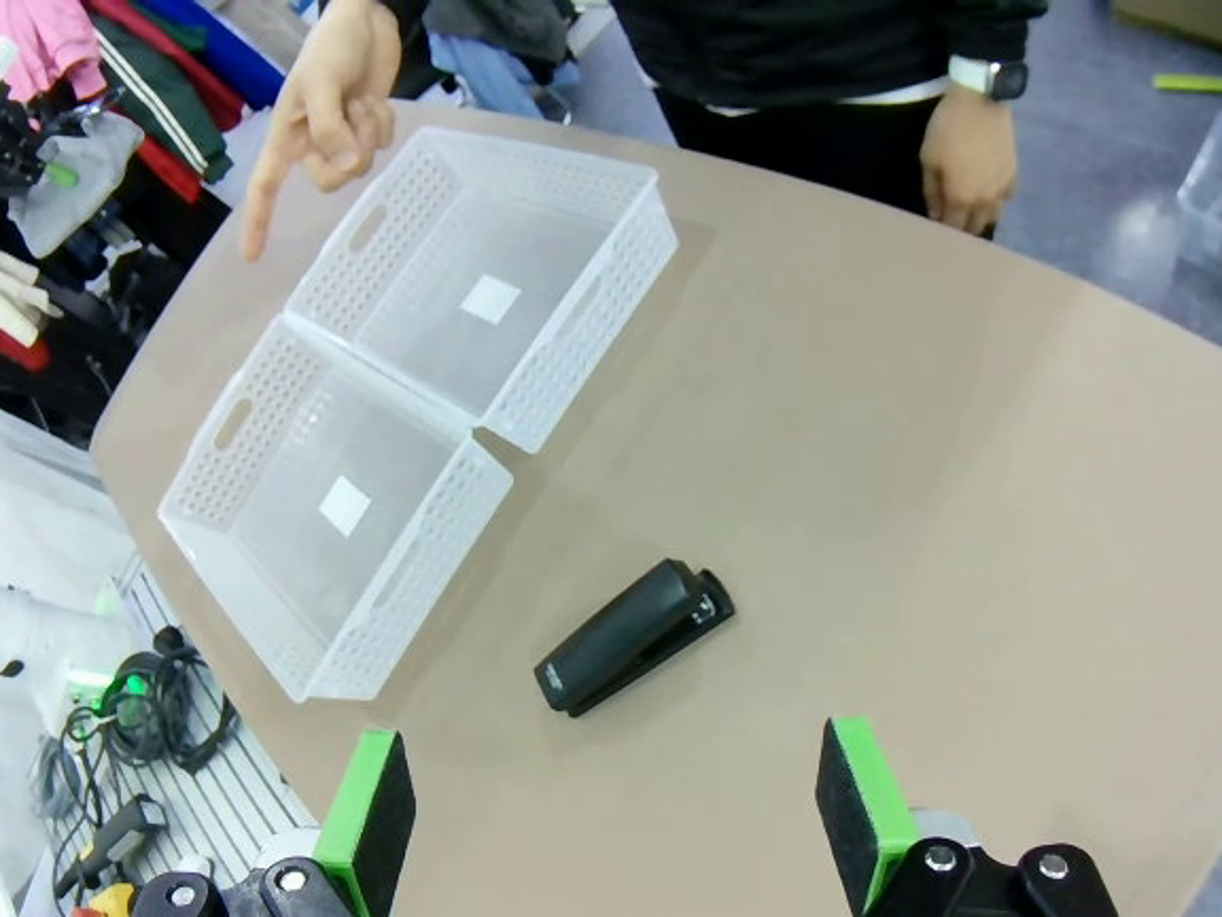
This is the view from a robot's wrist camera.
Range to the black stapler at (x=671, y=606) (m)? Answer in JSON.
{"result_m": 0.416}

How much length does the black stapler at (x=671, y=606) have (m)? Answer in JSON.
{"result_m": 0.119}

